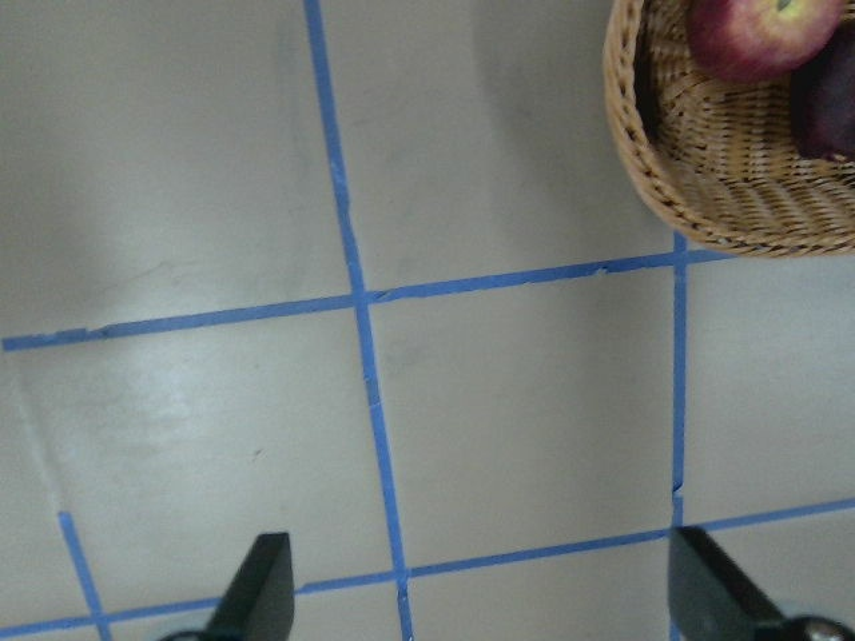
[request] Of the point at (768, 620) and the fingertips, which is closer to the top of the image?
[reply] the fingertips
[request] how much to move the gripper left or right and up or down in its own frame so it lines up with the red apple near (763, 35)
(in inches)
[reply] right by 6.9 / up by 7.7
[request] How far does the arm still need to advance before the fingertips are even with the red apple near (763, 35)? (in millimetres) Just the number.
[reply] 210
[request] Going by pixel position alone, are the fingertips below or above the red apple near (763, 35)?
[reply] below
